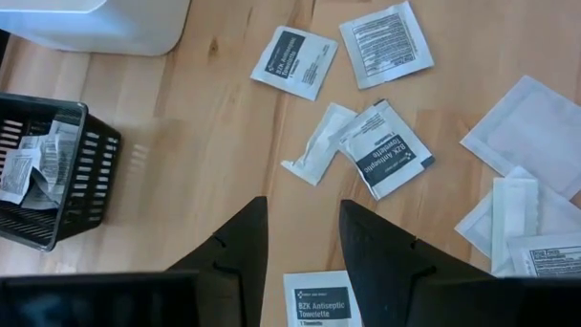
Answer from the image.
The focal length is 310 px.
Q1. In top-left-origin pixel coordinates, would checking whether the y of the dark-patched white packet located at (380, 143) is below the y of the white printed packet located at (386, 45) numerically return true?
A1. no

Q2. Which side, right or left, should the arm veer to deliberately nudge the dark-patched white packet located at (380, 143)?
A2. right

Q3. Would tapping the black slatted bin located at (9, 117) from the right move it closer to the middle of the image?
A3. no

